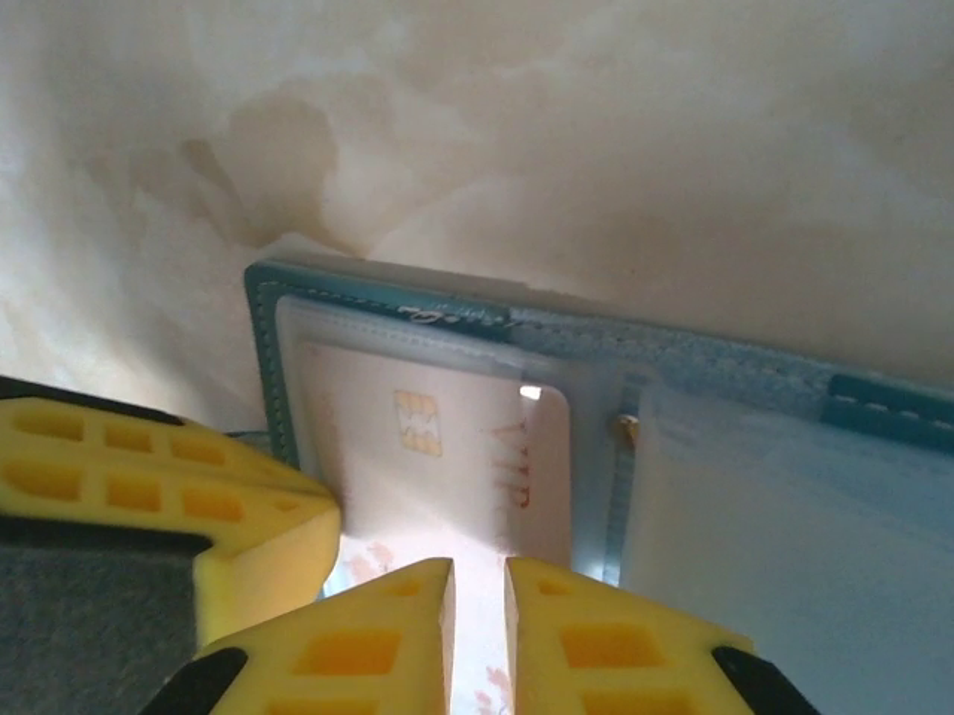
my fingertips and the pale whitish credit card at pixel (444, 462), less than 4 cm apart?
Yes.
